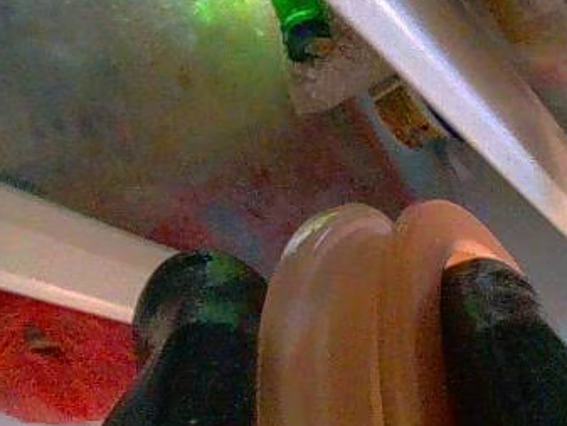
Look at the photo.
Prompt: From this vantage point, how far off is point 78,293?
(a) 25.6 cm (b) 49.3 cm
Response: (a) 25.6 cm

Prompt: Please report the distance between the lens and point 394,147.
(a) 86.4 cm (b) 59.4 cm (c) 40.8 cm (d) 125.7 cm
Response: (b) 59.4 cm

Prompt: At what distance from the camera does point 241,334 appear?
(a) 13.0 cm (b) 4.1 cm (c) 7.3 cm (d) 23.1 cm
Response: (c) 7.3 cm

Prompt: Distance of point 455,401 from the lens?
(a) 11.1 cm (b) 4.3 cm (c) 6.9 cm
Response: (c) 6.9 cm

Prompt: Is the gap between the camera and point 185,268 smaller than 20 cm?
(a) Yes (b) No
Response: (a) Yes

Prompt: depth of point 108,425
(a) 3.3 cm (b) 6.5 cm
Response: (b) 6.5 cm

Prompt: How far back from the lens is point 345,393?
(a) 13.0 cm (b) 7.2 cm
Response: (b) 7.2 cm

